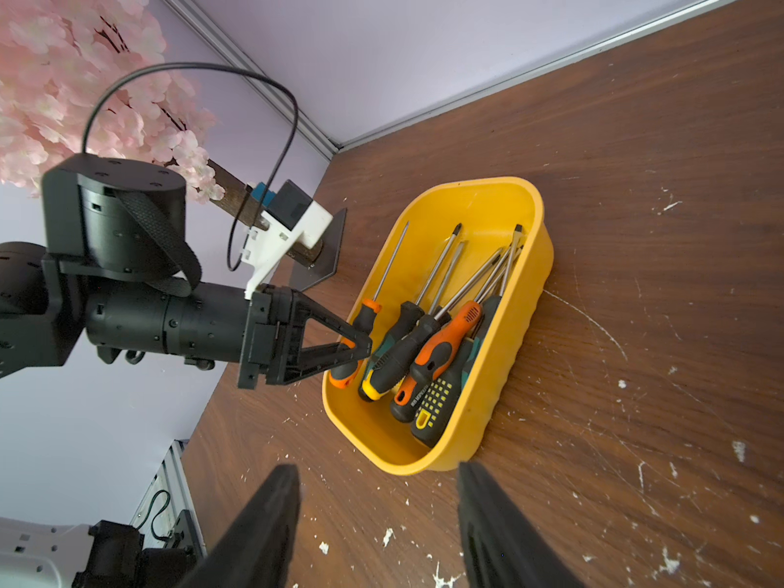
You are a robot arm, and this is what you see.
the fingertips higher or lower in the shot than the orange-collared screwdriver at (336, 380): lower
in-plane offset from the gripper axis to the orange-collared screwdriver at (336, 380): left by 1.1 inches, down by 5.3 inches
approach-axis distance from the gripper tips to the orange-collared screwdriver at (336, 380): 7.9 inches
